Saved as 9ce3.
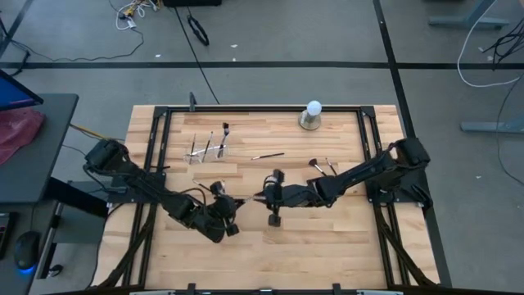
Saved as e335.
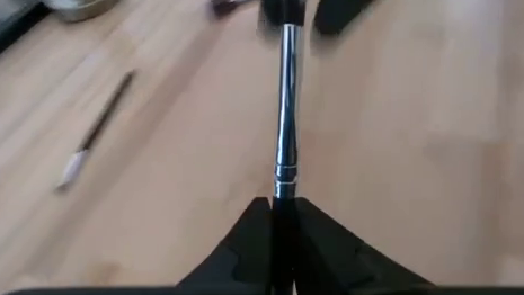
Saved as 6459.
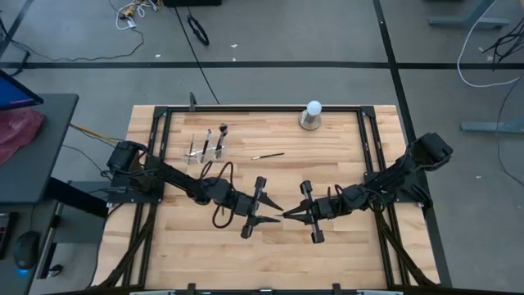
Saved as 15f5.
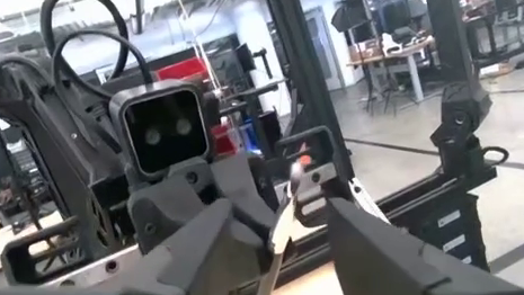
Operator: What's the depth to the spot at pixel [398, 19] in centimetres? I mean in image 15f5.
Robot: ~460.5 cm
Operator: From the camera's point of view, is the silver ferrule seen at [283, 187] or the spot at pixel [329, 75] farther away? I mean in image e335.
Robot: the spot at pixel [329, 75]
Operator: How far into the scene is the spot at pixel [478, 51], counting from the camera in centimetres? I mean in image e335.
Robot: ~30.0 cm
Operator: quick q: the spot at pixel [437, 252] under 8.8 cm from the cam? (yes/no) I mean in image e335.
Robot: no
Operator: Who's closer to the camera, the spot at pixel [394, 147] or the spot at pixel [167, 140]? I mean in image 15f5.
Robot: the spot at pixel [167, 140]
